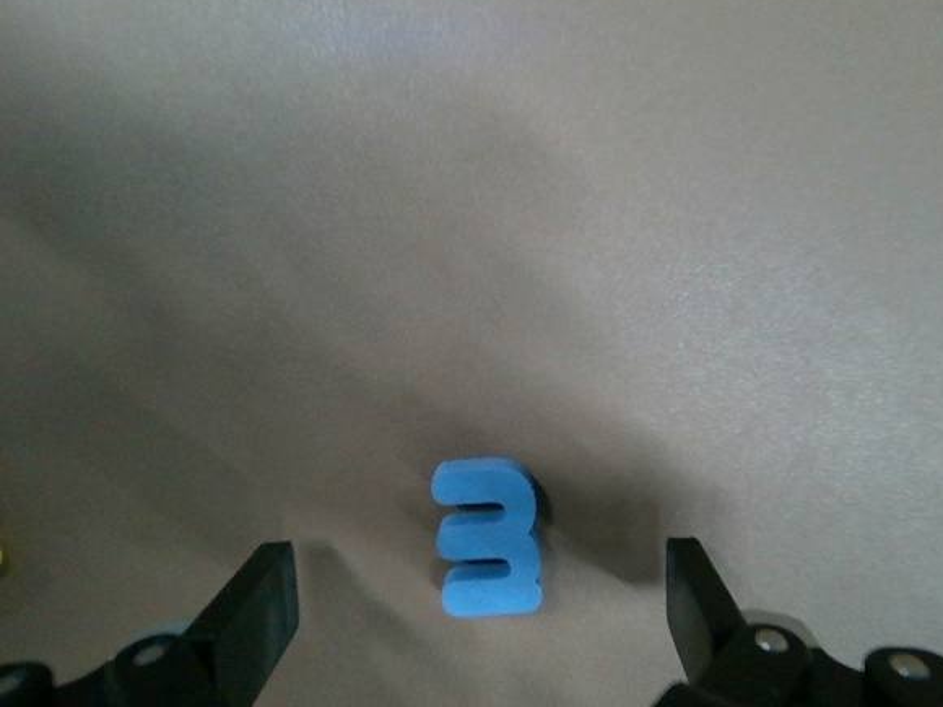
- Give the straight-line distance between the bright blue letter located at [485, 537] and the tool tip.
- 2.0 cm
